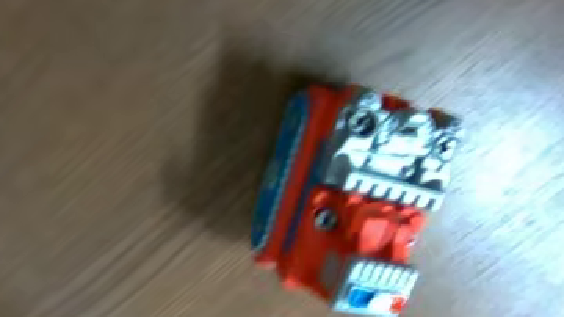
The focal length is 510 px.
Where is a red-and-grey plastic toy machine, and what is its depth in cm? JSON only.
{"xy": [356, 176], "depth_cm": 20.3}
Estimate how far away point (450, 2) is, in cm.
25.0
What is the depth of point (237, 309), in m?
0.291
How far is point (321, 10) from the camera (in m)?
0.240
